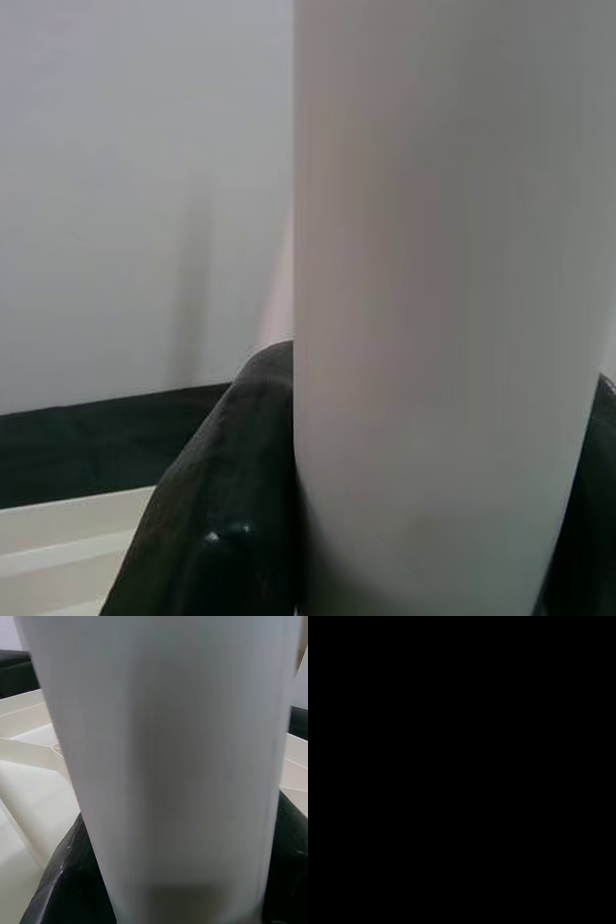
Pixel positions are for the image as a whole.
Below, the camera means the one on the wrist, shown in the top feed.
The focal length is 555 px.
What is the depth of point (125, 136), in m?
0.490
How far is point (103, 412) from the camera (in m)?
0.555
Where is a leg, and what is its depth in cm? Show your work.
Pixel: (462, 306)
Endpoints: (295, 320), (607, 320)
Size in the image = 607 - 295 = 312 px
Actual size ≈ 3.2 cm
Distance from the camera = focal length * actual size / size in the image = 555 * 3.2 / 312 = 5.7 cm
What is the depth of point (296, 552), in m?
0.063
